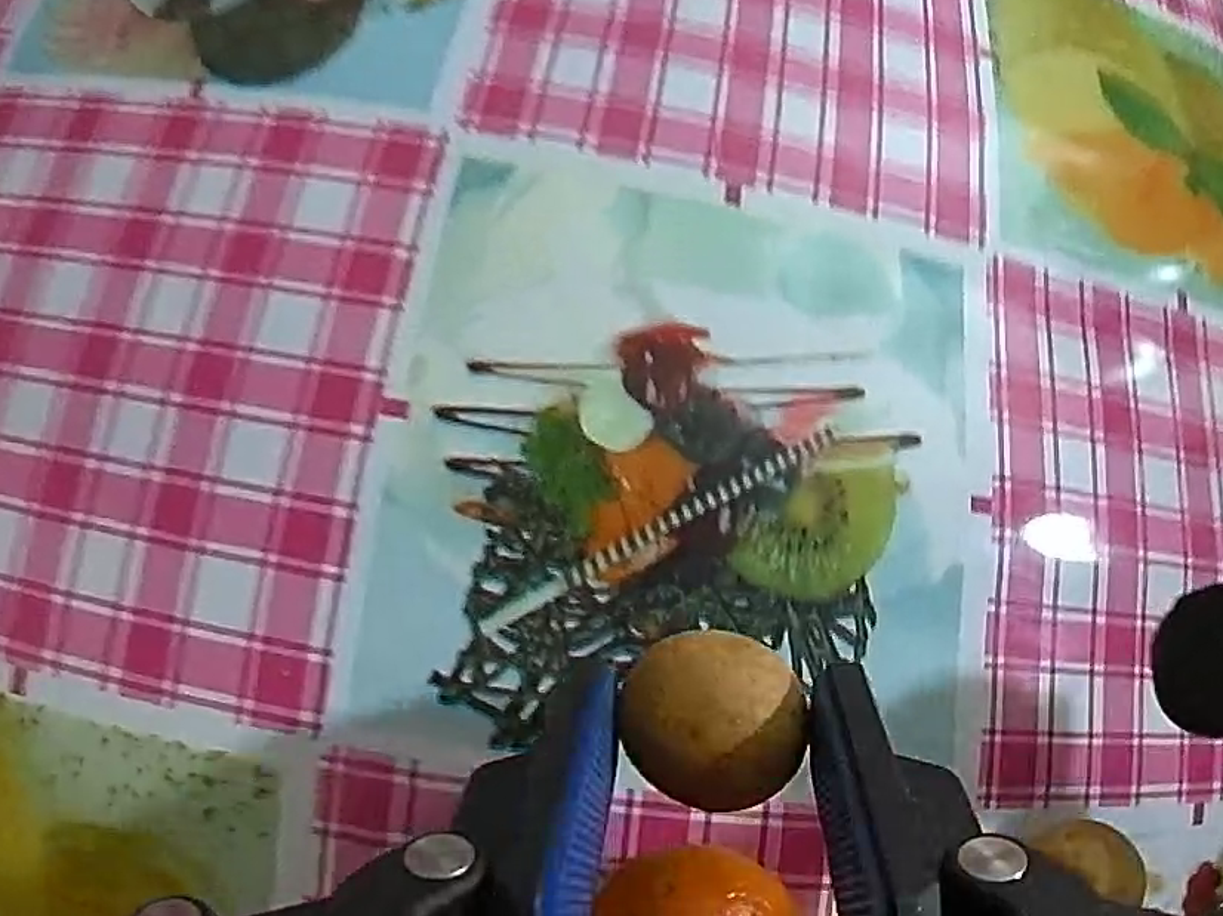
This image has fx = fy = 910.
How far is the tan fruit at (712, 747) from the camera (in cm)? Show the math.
Physical size ≈ 2.4 cm
Edges: (712, 631), (712, 813)
Size in the image = 813 - 631 = 182 px
Distance = focal length × physical size / size in the image = 910 × 2.4 / 182 = 12.0 cm
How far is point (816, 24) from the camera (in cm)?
21.1
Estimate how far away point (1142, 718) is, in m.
0.18
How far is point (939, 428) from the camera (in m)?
0.19
